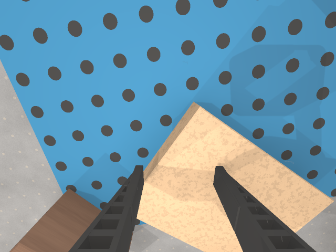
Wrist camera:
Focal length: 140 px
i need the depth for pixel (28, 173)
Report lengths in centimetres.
14.0 centimetres
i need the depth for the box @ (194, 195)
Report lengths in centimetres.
11.3 centimetres
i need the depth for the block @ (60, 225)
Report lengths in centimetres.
11.5 centimetres
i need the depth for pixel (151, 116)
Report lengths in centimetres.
12.2 centimetres
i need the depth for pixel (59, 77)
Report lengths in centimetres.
11.2 centimetres
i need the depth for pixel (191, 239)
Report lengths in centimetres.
12.7 centimetres
